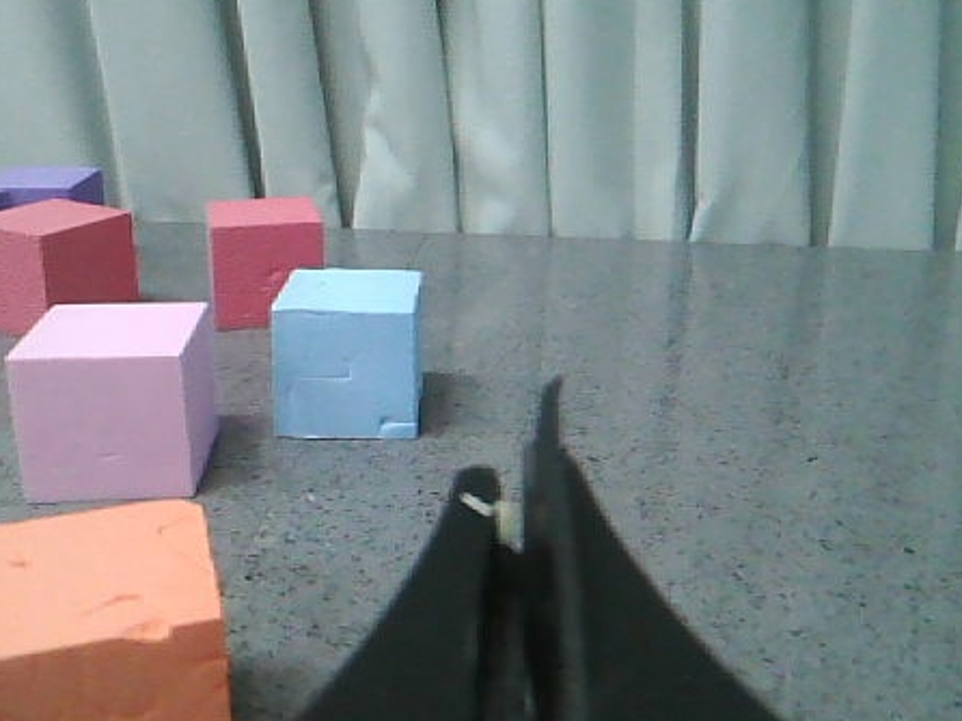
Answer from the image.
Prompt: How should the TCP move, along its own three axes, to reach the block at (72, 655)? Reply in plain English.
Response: 9.8 cm to the left, 9.5 cm down and 9.1 cm forward from the fingertips.

